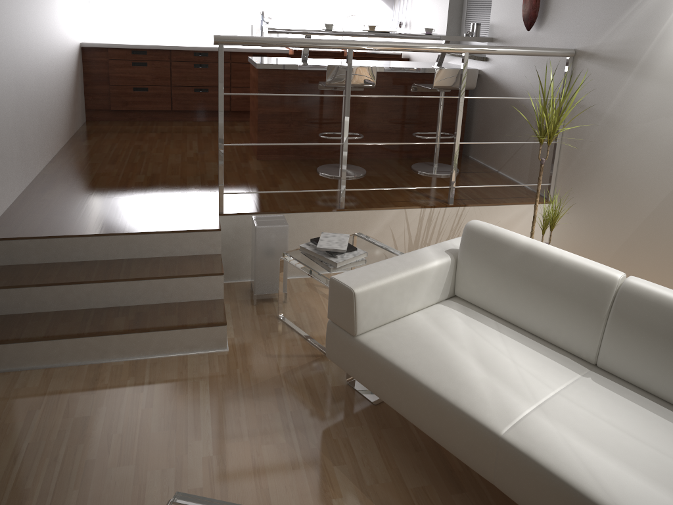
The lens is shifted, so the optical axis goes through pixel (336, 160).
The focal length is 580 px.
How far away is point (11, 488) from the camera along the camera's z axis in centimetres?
199

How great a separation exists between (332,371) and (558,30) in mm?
2728

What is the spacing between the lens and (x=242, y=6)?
6641mm

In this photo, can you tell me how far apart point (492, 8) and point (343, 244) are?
2796 millimetres

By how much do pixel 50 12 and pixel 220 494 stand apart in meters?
3.88

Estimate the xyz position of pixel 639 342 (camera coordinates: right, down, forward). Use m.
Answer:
(1.08, 0.65, 2.06)

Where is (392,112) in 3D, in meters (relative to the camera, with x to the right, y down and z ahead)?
(0.48, -0.41, 4.93)

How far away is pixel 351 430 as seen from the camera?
2.35 meters

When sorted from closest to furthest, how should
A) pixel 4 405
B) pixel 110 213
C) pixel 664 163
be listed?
pixel 4 405
pixel 664 163
pixel 110 213

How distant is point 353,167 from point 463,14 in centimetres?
211

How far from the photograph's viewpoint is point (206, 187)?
396cm

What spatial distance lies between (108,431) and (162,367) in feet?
1.43

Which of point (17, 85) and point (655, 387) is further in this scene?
point (17, 85)

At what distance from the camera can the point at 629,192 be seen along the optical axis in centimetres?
332

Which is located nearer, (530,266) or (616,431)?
(616,431)

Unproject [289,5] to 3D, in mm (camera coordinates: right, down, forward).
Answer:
(-553, -1820, 6769)

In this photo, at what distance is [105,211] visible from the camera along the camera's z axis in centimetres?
340

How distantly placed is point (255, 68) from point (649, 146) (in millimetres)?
2932

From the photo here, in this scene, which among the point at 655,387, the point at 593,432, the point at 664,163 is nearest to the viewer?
the point at 593,432

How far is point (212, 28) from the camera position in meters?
6.48

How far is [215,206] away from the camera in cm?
359

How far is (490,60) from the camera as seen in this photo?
4.84 meters

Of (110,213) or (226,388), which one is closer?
(226,388)
